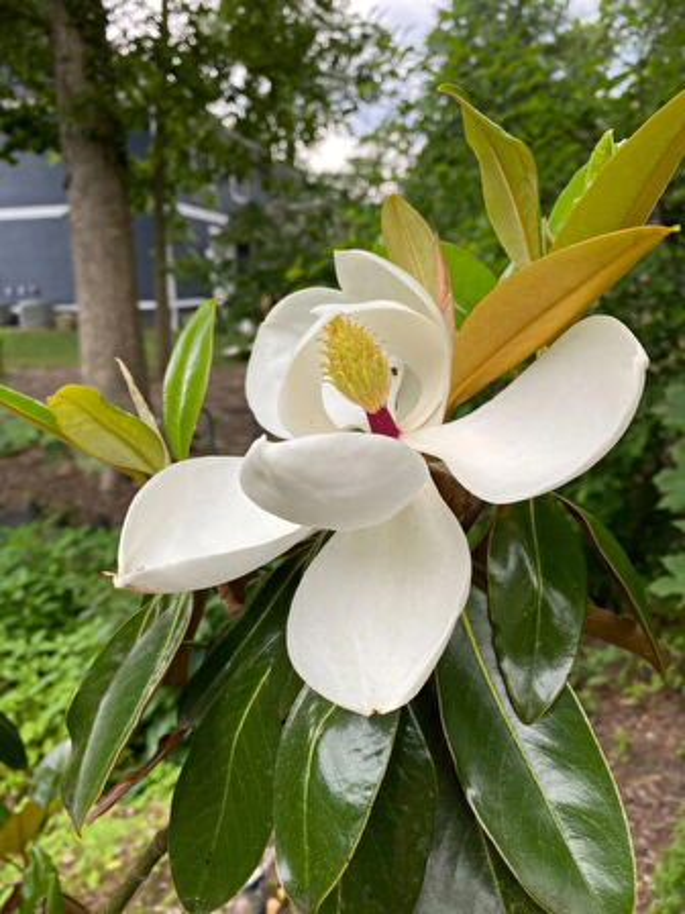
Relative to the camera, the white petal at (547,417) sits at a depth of 42.2 cm.
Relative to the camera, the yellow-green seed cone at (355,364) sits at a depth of 45.1 cm.
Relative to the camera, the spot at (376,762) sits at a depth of 44.4 cm.
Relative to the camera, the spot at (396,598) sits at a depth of 42.4 cm.
